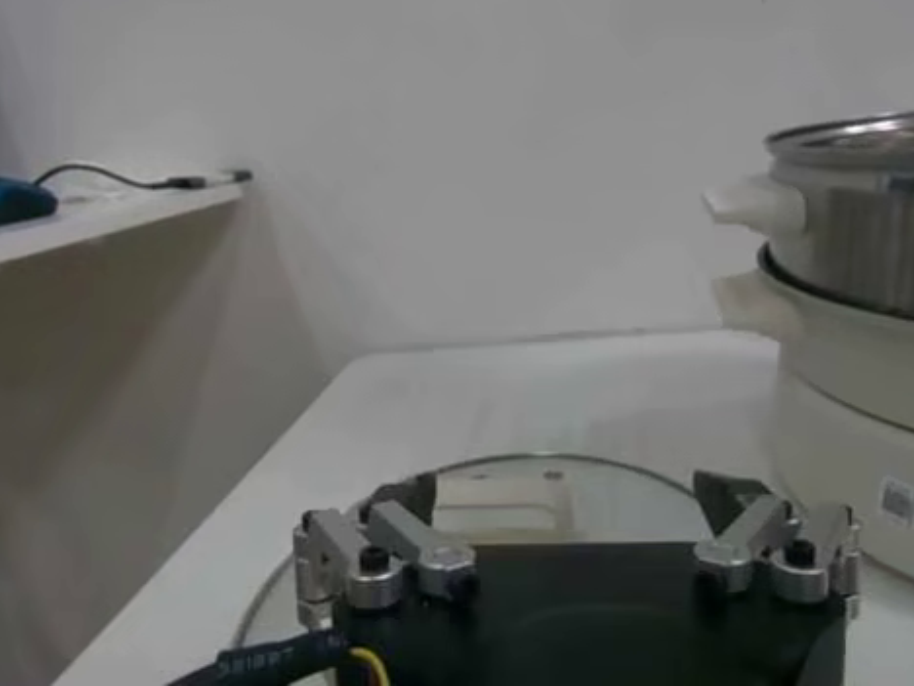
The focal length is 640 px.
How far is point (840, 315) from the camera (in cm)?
31.0
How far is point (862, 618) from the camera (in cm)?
30.8
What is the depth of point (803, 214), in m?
0.325
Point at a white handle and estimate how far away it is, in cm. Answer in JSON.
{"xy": [758, 206], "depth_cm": 33.5}
